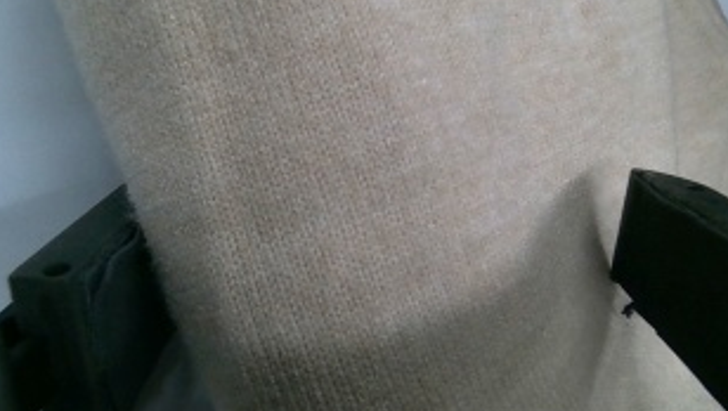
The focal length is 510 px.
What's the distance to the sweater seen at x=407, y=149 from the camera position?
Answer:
0.064m
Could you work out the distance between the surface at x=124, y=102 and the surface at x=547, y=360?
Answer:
0.073m
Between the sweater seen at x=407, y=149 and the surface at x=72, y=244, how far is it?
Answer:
0.046m
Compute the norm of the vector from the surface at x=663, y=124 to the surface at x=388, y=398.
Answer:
0.088m
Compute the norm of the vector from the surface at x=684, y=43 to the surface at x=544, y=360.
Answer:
0.120m
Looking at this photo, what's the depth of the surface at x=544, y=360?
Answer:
0.081m
